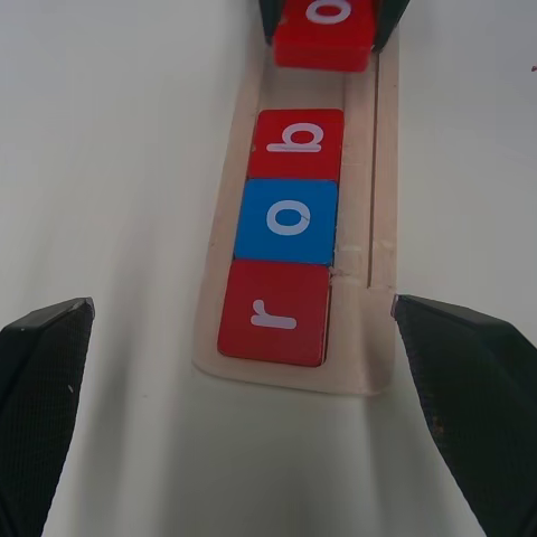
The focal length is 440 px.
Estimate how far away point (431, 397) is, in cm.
8.6
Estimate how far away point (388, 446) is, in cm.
11.3
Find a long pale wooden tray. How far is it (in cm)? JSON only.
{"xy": [357, 366], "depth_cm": 11.9}
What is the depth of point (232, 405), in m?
0.128
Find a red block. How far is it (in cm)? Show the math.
Location: (274, 313)
Opposite edges: (223, 307), (327, 317)
Span in pixels = √((327 − 223)² + (317 − 307)²) = 104 px
Physical span ≈ 2.8 cm
Depth = focal length × physical span / span in pixels = 440 × 2.8 / 104 = 11.8 cm
